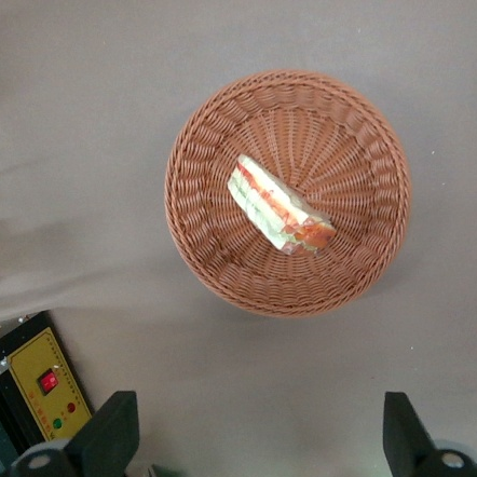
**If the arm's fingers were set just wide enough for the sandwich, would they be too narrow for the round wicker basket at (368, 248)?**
Yes.

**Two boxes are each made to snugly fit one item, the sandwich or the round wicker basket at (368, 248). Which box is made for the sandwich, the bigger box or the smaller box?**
The smaller box.

